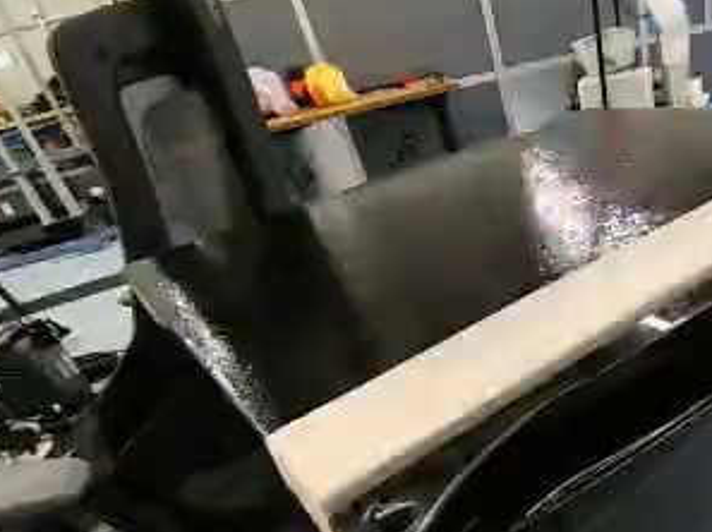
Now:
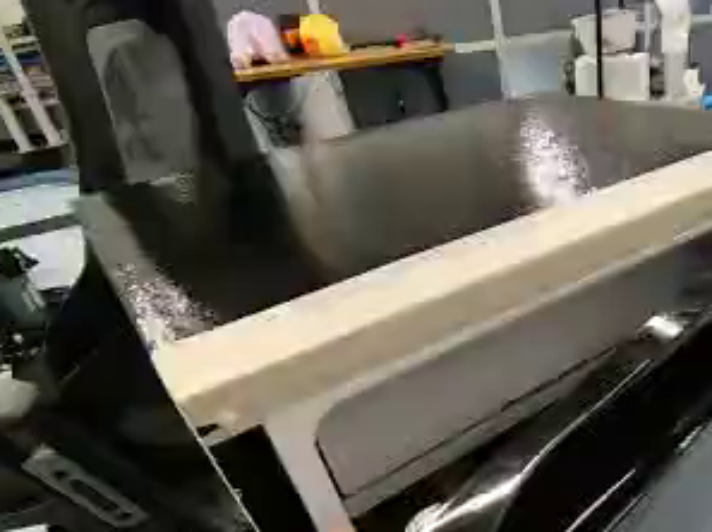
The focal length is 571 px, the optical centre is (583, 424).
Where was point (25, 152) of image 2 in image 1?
[47, 224]
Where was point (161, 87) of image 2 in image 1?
[197, 142]
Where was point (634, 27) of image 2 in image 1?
[632, 44]
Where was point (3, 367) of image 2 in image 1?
[44, 438]
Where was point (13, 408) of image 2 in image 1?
[70, 488]
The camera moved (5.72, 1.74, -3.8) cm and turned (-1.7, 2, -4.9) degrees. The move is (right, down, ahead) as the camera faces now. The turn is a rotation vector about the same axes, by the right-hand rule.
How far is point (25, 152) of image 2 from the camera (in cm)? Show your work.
Match in image 1: (47, 224)
Lens distortion: too large to triangulate
Estimated depth ≈ 402.3 cm
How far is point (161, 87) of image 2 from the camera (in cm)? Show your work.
Match in image 1: (197, 142)
Lens distortion: too large to triangulate
Estimated depth ≈ 57.8 cm
